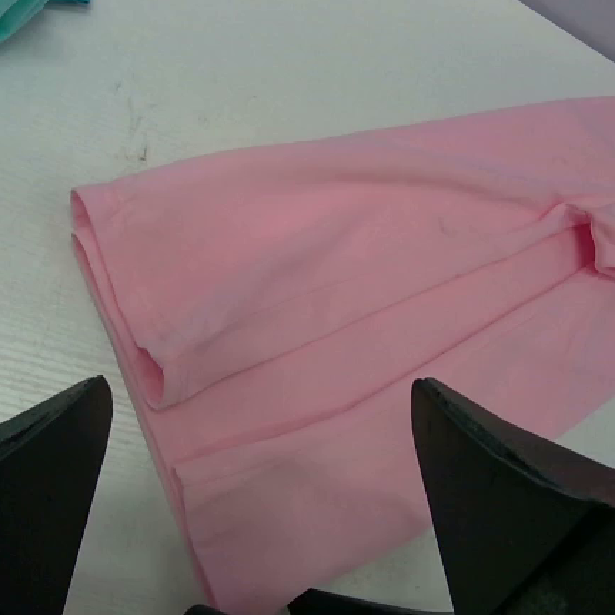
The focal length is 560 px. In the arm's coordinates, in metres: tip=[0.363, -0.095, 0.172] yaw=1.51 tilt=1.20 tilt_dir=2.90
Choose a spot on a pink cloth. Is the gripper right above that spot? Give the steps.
Pink cloth: pixel (522, 254)
Going straight down, the gripper lands at: (150, 432)
Gap right in the image ≈ 0.264 m
Gap up in the image ≈ 0.140 m
Image right, in the arm's axes = (cos(yaw), sin(yaw)) = (cos(1.51), sin(1.51)) = (0.061, 0.998)
Image up, in the arm's axes = (-sin(yaw), cos(yaw)) = (-0.998, 0.061)
Move = gap right × image right + gap up × image up = 0.264 × (0.061, 0.998) + 0.140 × (-0.998, 0.061) = (-0.124, 0.272) m
Target = tip + move = (0.363, -0.095) + (-0.124, 0.272) = (0.239, 0.177) m
Length of the move = √((-0.124)² + 0.272²) = 0.299 m
Lined up (within 0.02 m)? 0.299 ≥ 0.02, so no
